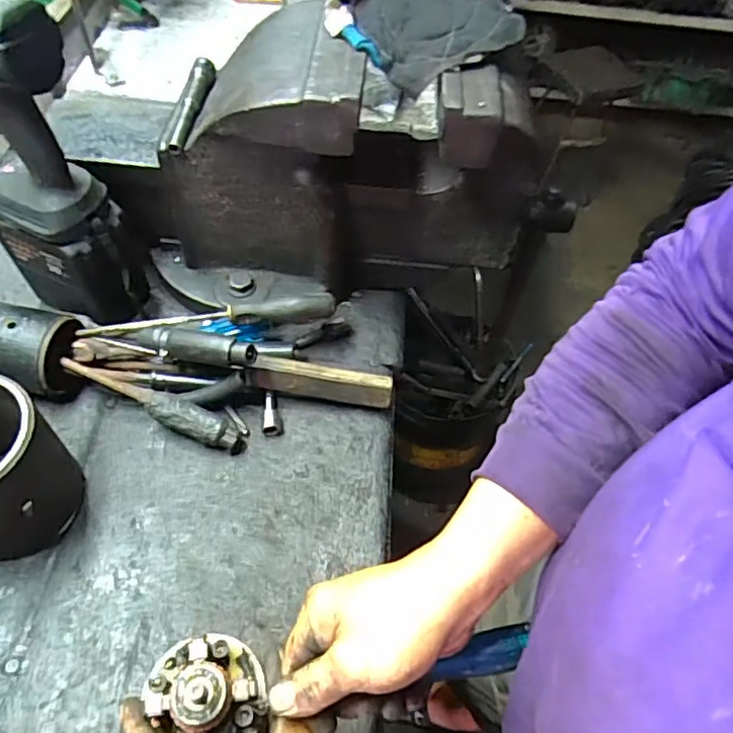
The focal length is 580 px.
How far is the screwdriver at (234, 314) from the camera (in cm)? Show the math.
Edge pixels: (80, 338), (336, 302)
Real size across the view ≈ 25.8 cm
Apparent size = √((336 − 80)² + (338 − 302)²) = 259 px
Distance = focal length × real size / apparent size = 580 × 25.8 / 259 = 57.8 cm
